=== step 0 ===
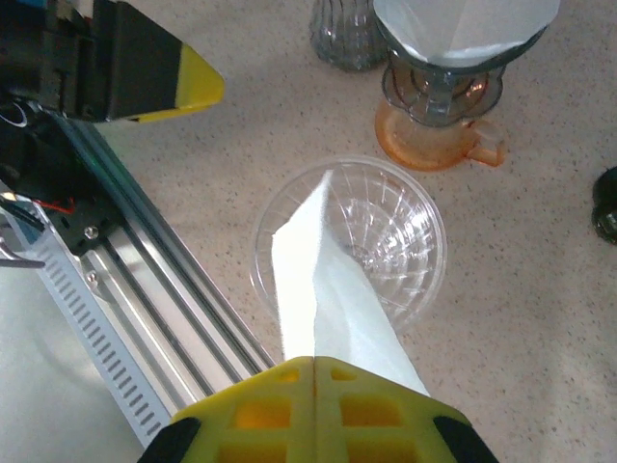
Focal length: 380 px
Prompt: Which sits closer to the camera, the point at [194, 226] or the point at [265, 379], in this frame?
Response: The point at [265, 379], it seems.

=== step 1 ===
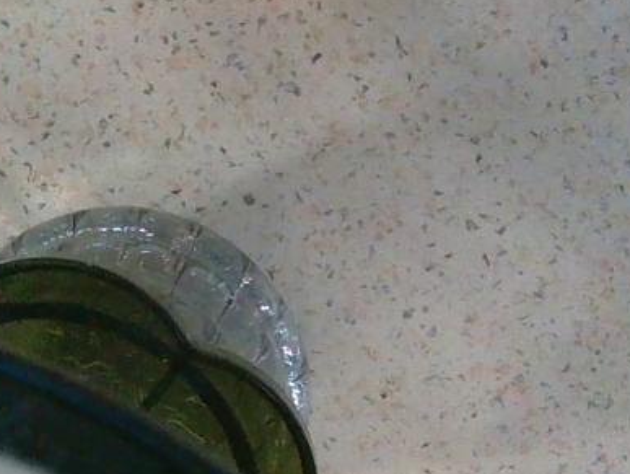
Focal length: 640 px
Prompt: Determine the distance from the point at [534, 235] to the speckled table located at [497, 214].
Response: ~1.4 cm

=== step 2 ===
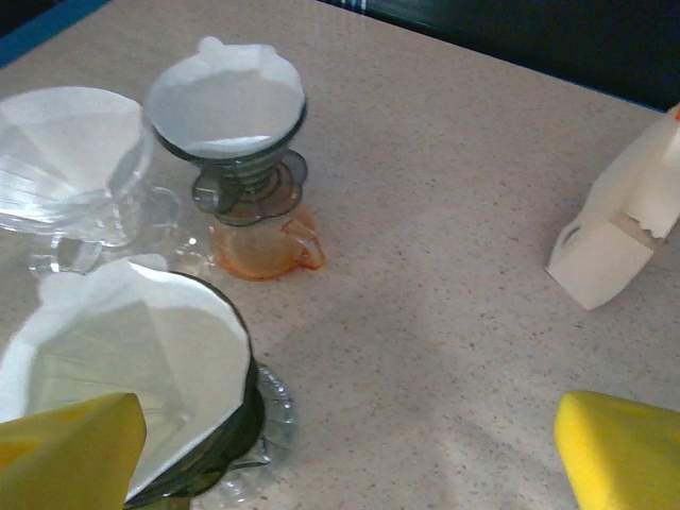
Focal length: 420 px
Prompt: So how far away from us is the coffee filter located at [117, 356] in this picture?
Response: The coffee filter located at [117, 356] sits about 21.6 cm away.

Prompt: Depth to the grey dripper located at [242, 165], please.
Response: That's 27.0 cm.

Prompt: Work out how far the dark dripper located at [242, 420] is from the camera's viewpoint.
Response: 18.1 cm from the camera.

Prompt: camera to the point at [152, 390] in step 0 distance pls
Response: 38.0 cm.

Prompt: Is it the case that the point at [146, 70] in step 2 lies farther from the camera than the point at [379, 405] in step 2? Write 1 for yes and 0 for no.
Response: 1

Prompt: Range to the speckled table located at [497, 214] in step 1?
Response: Approximately 21.2 cm.

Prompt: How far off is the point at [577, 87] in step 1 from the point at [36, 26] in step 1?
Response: I'd say 17.0 cm.

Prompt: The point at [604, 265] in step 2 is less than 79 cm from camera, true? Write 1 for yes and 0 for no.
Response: 1

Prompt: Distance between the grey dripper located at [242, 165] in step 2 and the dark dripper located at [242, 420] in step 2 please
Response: Roughly 16.0 cm in a straight line.

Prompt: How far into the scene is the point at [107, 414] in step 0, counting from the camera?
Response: 38.4 cm from the camera.

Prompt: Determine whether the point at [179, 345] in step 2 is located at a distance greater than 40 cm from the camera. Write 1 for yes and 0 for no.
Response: 0

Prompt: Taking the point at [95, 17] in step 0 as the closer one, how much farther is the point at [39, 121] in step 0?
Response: 23.2 cm.

